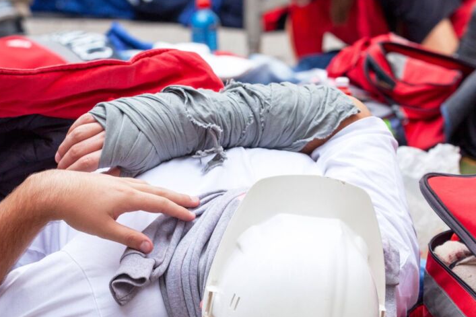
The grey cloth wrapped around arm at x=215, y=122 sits 5 feet from the camera.
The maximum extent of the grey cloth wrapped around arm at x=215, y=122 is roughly 1 foot.
